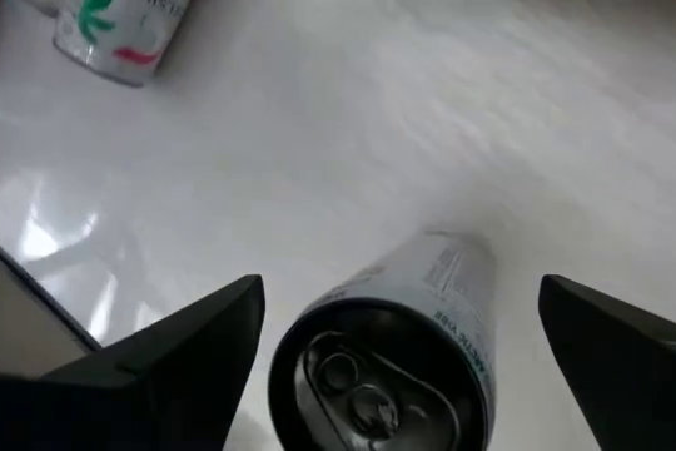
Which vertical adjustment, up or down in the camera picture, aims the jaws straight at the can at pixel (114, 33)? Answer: up
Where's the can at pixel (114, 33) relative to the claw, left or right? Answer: left
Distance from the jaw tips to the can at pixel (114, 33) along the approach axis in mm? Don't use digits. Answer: one hundred sixty-nine millimetres
